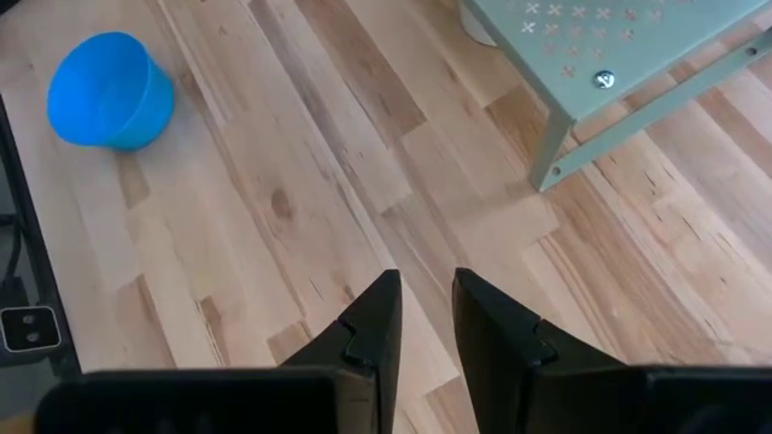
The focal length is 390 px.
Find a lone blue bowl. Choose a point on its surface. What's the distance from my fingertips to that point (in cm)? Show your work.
Where the fingertips would meet: at (431, 285), depth ~ 10.9 cm
Lone blue bowl: at (109, 89), depth ~ 42.4 cm
Forward = object depth - fingertip depth = 42.4 - 10.9 = 31.5 cm
Right of the fingertips ~ -32.2 cm
Down from the fingertips ~ -16.0 cm
Distance = sqrt(forward**2 + right**2 + down**2) = sqrt(31.5**2 + (-32.2)**2 + (-16.0)**2) = 47.8 cm
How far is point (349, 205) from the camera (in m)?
0.347
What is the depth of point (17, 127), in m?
0.460
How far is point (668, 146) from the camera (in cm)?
30.0
